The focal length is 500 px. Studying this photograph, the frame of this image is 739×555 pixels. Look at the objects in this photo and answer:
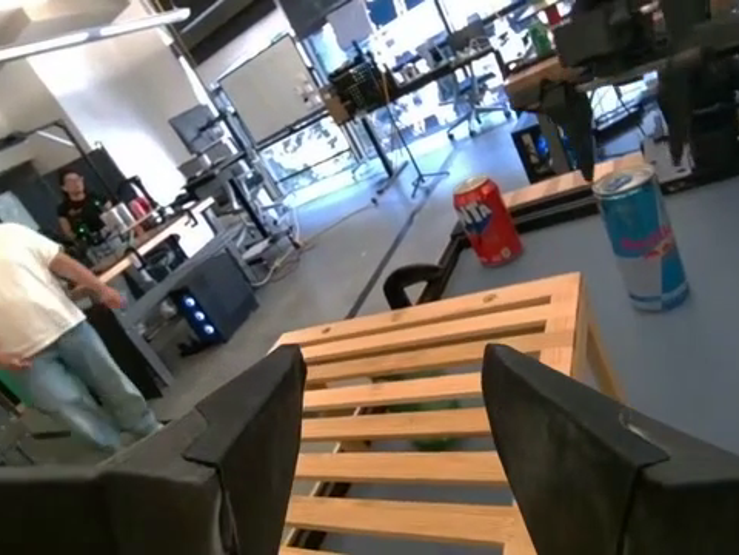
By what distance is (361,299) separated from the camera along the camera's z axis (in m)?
3.077

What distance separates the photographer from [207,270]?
358.3 cm

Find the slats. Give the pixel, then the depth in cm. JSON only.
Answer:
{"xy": [448, 417], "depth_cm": 25.7}

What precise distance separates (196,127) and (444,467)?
4.660 metres

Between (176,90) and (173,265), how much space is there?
85.87 inches

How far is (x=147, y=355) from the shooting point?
3.117 meters

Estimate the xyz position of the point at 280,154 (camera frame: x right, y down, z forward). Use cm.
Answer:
(-95.1, -130.5, 528.9)

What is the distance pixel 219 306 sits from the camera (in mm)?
3580

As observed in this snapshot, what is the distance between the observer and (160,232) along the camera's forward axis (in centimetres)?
345.8

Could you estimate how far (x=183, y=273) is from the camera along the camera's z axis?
3.452 meters

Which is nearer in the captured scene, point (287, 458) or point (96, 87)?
point (287, 458)

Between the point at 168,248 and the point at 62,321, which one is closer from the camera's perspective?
the point at 62,321

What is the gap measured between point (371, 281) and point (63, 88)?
3.068 meters

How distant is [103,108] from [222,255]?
1.800 m

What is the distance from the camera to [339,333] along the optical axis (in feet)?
1.274

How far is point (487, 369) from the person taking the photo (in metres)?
0.104

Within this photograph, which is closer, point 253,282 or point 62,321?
point 62,321

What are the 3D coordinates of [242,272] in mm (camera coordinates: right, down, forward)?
(-1000, -42, 3869)
